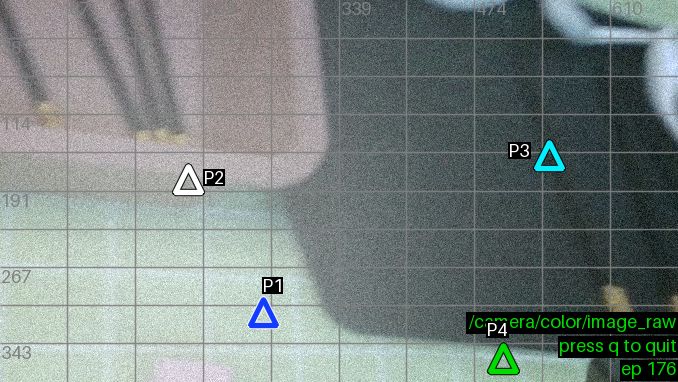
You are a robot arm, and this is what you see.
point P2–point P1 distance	0.11 m
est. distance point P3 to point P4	0.18 m
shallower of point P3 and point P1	Point P1
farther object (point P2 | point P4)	Point P4
